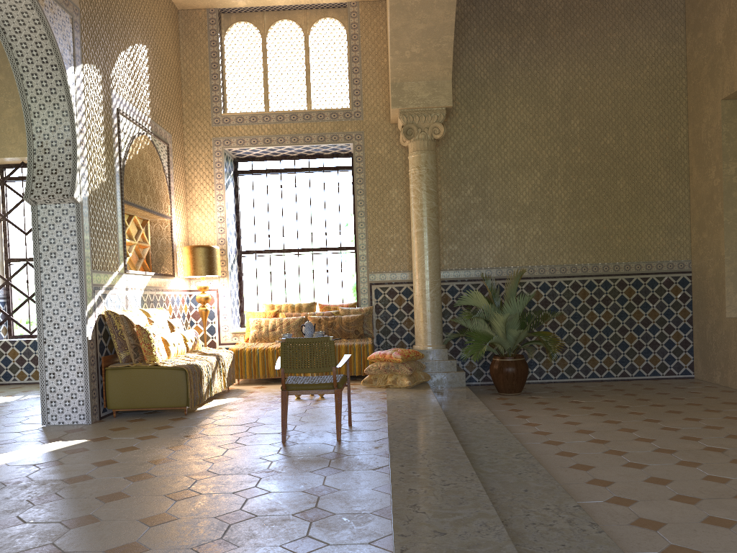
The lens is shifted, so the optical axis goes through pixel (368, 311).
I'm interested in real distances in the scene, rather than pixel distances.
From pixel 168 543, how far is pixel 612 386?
10758 mm

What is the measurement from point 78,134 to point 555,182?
30.8 feet

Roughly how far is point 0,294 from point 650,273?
567 inches

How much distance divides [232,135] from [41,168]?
553 cm

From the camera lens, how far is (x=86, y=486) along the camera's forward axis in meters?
5.87

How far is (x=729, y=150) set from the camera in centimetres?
1227

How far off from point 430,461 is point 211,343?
8.66 m

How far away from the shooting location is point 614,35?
13.6m

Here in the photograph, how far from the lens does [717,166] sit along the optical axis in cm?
1248

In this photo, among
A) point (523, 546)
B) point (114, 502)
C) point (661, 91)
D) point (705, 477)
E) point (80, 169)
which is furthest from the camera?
point (661, 91)

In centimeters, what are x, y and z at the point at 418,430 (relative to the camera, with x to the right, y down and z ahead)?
(61, 144, 779)

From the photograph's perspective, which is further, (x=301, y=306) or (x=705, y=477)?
(x=301, y=306)

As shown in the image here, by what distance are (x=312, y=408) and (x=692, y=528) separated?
18.3 feet

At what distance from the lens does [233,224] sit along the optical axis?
14.5 meters

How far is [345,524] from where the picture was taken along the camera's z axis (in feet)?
15.2

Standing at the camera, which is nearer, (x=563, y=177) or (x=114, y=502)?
(x=114, y=502)

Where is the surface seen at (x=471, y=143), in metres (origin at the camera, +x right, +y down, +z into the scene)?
(2.22, -3.62, 13.69)

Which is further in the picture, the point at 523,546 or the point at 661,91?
the point at 661,91

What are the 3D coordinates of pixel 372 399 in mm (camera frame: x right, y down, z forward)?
(63, 1402, 10170)

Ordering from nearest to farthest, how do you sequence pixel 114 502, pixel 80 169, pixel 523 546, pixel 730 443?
pixel 523 546, pixel 114 502, pixel 730 443, pixel 80 169

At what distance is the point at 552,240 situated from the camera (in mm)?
13709

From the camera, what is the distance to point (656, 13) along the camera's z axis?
44.4 feet

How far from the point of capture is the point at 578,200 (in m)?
13.7
